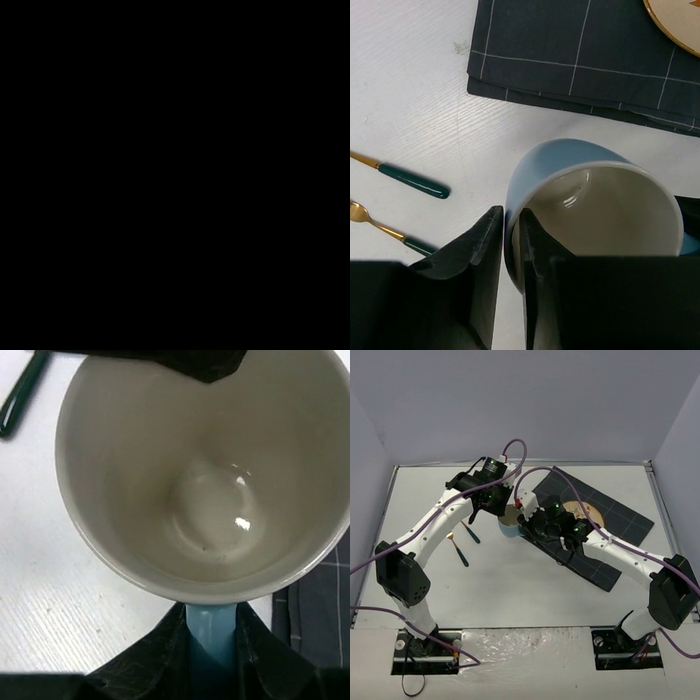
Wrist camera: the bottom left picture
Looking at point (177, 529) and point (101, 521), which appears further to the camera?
point (177, 529)

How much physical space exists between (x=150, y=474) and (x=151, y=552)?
0.03 meters

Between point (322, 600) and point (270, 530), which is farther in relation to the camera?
point (322, 600)

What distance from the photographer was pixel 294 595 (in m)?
0.29

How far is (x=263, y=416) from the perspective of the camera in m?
0.14

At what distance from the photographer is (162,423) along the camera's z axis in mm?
140

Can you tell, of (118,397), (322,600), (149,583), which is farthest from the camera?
(322,600)

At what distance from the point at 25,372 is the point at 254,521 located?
255 millimetres

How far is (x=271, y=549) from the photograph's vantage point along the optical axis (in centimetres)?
15.1

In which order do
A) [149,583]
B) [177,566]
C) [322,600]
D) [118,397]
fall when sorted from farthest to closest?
[322,600] → [177,566] → [118,397] → [149,583]

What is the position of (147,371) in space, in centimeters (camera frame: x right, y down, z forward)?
(-0.8, -4.5, 12.4)

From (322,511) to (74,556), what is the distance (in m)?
0.23

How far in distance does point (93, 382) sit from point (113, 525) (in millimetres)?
39

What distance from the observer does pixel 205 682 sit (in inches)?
4.38

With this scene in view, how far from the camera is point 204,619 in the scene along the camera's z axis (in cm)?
11.1

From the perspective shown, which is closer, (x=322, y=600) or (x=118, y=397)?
(x=118, y=397)

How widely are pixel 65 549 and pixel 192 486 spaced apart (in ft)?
0.58

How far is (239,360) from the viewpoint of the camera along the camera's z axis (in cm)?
12.2

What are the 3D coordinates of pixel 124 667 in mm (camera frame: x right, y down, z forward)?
(-10, 29, 84)

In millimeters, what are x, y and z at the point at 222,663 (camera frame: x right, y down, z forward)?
(13, 38, 111)

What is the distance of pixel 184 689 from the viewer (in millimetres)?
101

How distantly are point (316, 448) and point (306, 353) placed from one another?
27 mm

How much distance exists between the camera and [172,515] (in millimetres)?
164
